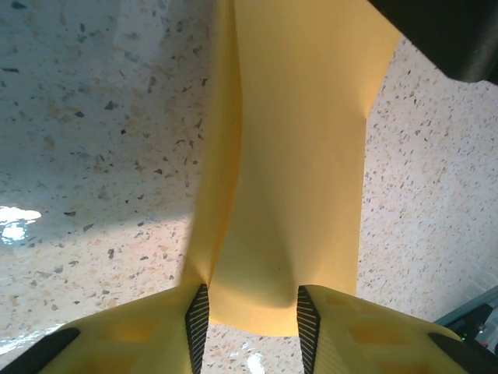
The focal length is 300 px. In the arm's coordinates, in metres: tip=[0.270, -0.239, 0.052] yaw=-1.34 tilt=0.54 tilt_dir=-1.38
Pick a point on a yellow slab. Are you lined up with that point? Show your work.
Yellow slab: pixel (301, 65)
Going straight down, the gripper lands at: (201, 228)
Gap right in the picture ≈ 0.045 m
Gap up in the picture ≈ 0.060 m
Picture right, in the arm's axes = (cos(yaw), sin(yaw)) = (cos(-1.34), sin(-1.34)) = (0.229, -0.973)
Picture up, in the arm's axes = (-sin(yaw), cos(yaw)) = (0.973, 0.229)
Move = gap right × picture right + gap up × picture up = 0.045 × (0.229, -0.973) + 0.060 × (0.973, 0.229) = (0.069, -0.030) m
Goal = tip + move = (0.270, -0.239) + (0.069, -0.030) = (0.339, -0.269) m
Length of the move = √(0.069² + (-0.030)²) = 0.075 m
Lined up (within 0.02 m)? 0.075 ≥ 0.02, so no
